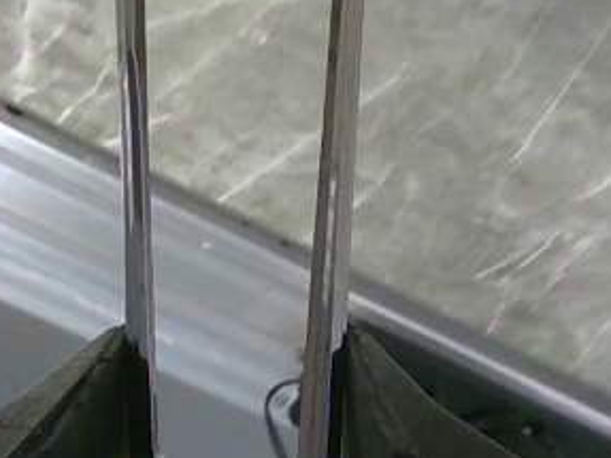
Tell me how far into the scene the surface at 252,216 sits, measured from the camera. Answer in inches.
14.3 in

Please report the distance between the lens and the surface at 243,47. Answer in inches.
12.7 in

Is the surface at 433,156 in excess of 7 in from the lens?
yes

